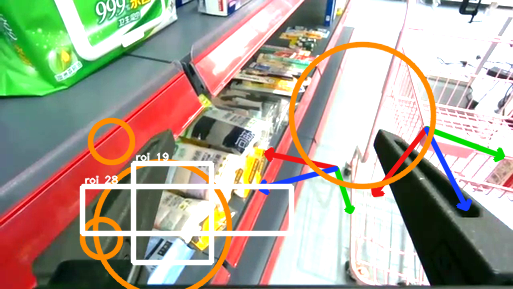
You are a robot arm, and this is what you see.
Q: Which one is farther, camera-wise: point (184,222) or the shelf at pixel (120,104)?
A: Point (184,222)
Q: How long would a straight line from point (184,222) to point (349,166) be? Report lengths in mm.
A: 986 millimeters
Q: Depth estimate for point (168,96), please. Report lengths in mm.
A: 220 millimeters
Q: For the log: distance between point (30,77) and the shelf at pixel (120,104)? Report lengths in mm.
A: 76 millimeters
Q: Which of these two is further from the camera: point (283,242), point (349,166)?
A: Point (349,166)
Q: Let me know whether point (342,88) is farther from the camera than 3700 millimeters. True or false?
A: False
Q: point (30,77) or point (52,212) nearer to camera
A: Point (52,212)
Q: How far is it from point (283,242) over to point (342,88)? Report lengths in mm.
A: 1249 millimeters
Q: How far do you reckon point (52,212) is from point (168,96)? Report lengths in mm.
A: 115 millimeters
